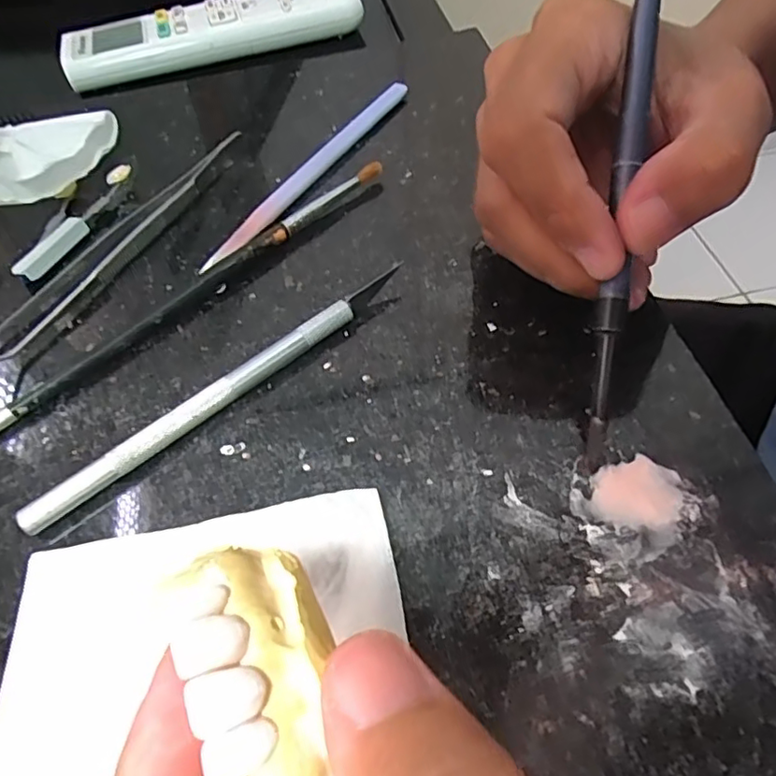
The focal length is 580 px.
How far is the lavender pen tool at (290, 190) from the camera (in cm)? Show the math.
Opposite edges: (202, 273), (403, 84)
True size across the view ≈ 11.7 cm
Apparent size = sqrt((403 - 202)^2 + (273 - 84)^2) = 276 px
Distance from the camera = focal length * true size / apparent size = 580 * 11.7 / 276 = 24.6 cm
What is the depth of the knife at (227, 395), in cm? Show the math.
Opposite edges: (16, 524), (390, 278)
True size across the view ≈ 14.1 cm
Apparent size = sqrt((390 - 16)^2 + (524 - 278)^2) = 448 px
Distance from the camera = focal length * true size / apparent size = 580 * 14.1 / 448 = 18.3 cm
